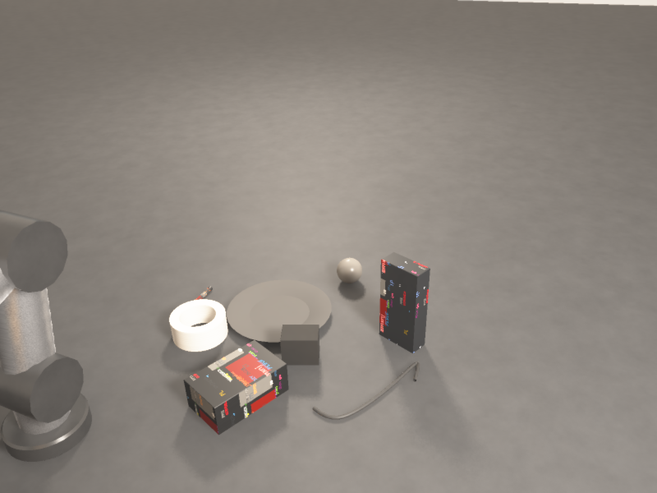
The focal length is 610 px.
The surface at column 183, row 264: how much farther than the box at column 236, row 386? Estimated 0.47 metres.
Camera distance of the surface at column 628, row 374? 1.14 metres, roughly.
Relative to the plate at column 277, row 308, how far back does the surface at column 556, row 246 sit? 0.21 metres more distance.
